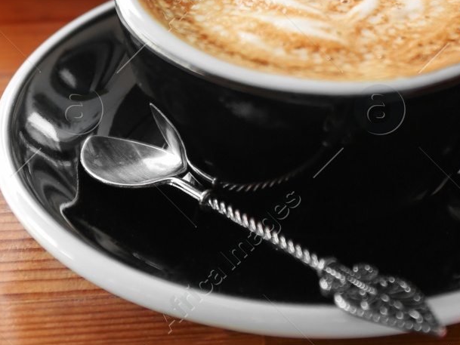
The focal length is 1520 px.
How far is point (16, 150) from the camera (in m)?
0.353
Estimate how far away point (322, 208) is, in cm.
34.3
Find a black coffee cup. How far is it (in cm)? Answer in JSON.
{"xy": [359, 117], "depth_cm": 32.5}
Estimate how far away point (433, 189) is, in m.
0.351
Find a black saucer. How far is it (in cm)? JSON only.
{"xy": [421, 246], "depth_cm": 34.1}
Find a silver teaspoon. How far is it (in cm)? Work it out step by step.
Pixel: (331, 271)
Endpoints: (91, 137), (443, 333)
Apparent size = √((443 - 91)² + (333 - 137)²) = 403 px
True size ≈ 8.8 cm
Distance from the camera = focal length · true size / apparent size = 1520 · 8.8 / 403 = 33.2 cm
